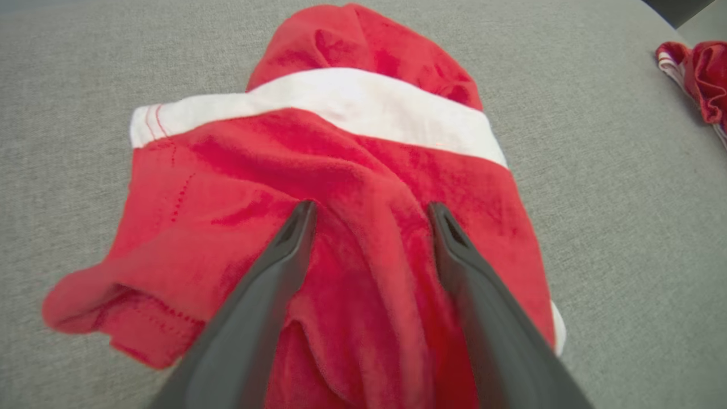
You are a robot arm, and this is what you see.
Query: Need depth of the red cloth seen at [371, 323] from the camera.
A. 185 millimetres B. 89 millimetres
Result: B
